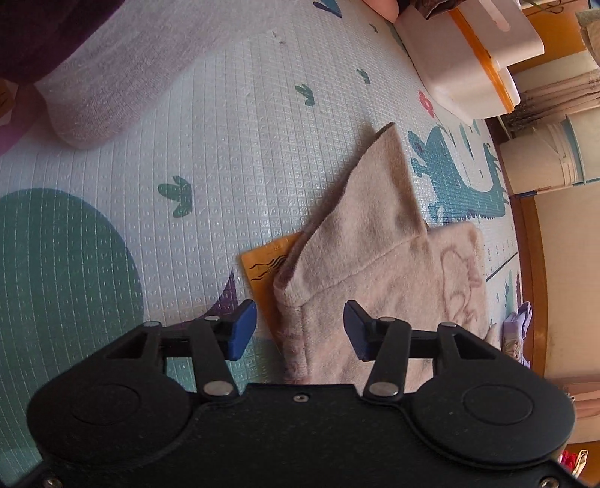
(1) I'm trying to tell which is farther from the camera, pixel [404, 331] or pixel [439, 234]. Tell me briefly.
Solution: Pixel [439, 234] is the more distant one.
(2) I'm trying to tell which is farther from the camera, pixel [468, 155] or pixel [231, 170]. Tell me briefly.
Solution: Pixel [468, 155] is the more distant one.
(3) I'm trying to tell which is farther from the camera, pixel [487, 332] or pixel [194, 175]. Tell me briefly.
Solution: Pixel [487, 332] is the more distant one.
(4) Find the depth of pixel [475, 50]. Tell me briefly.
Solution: It's roughly 14.3in from the lens.
